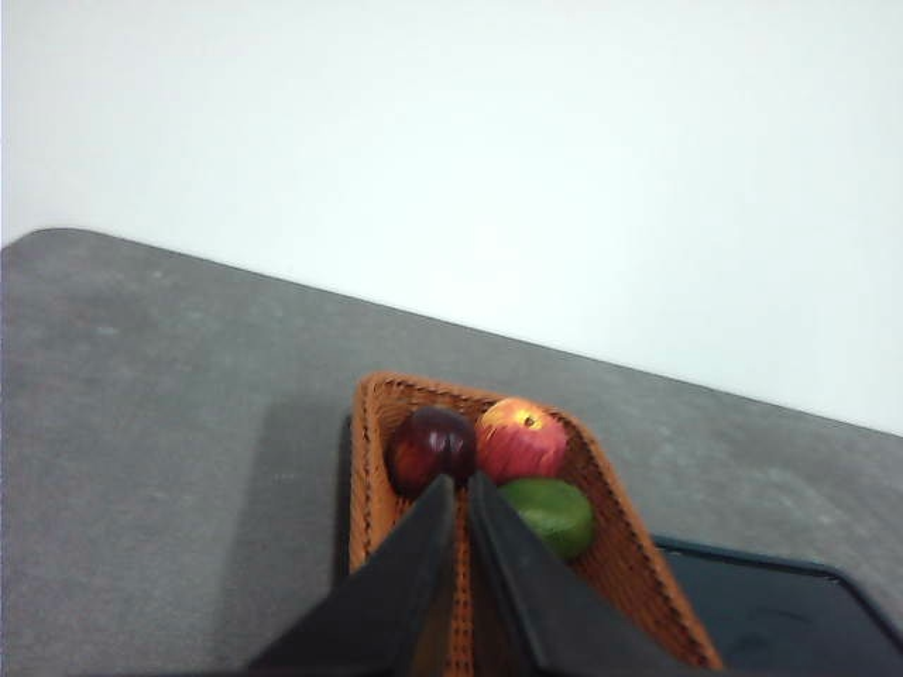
Tell me the sideways offset of the basket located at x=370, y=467 relative to the end effector. No need to be exact. left 6 cm
Please give the three-axis offset from the jaws to the green fruit located at x=550, y=512. No need to be exact. right 6 cm, down 18 cm, forward 24 cm
Give me the side offset to the dark purple fruit located at x=431, y=444, measured from the fingertips. No need to be exact. left 2 cm
Please find the distance between the red apple and the gripper's fingertips. No need to be exact. about 33 cm
Along the line the hand is pointing, how far ahead of the fingertips does the dark purple fruit located at x=431, y=444 lie? No need to be exact. about 27 cm
